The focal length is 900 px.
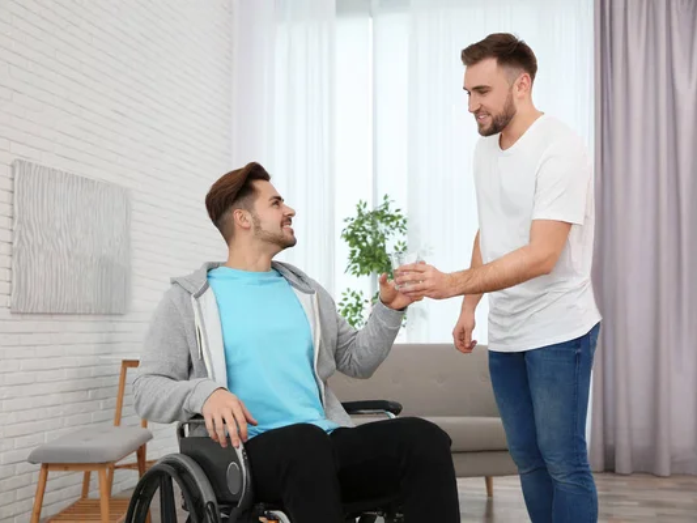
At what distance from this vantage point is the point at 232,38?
19.8 ft

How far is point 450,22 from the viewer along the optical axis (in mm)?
5861

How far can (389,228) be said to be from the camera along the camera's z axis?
19.0 feet

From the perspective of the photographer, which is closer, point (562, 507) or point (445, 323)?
point (562, 507)

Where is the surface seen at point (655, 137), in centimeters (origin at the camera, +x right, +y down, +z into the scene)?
(184, -74, 539)

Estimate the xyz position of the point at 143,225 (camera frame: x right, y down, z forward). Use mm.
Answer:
(-1095, -192, 4792)

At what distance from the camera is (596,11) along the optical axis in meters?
5.46

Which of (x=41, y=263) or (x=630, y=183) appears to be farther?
(x=630, y=183)

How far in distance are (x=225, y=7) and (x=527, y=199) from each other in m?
4.34

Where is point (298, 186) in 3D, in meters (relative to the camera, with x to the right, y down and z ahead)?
(-0.33, -0.50, 5.98)

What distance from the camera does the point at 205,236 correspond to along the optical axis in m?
5.63

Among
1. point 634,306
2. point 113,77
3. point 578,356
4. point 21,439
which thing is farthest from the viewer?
point 634,306

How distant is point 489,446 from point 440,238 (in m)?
2.07

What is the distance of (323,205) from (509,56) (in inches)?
153

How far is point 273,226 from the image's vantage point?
2.24 meters

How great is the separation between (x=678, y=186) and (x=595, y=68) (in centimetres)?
86

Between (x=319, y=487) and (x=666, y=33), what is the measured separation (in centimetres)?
454

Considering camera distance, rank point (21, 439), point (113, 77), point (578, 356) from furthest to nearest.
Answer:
point (113, 77)
point (21, 439)
point (578, 356)

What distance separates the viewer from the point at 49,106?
392 centimetres

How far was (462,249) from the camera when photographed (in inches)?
227

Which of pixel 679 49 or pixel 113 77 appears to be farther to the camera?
pixel 679 49

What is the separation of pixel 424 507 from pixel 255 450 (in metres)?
0.35

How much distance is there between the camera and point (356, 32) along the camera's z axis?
20.1 ft
